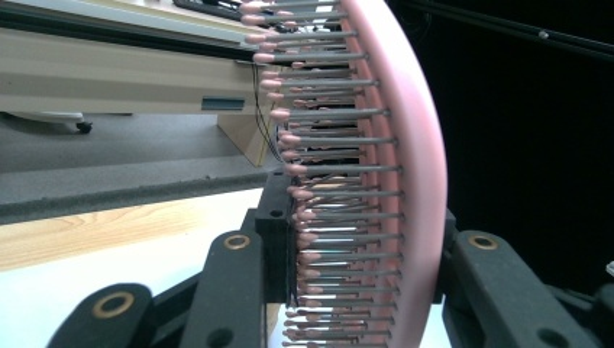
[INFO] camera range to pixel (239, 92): 1.517m
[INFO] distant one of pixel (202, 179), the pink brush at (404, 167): pixel (202, 179)
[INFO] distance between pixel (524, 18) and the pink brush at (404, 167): 1.258m
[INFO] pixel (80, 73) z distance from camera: 1.124m
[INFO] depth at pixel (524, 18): 1.005m
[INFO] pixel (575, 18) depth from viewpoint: 0.913m
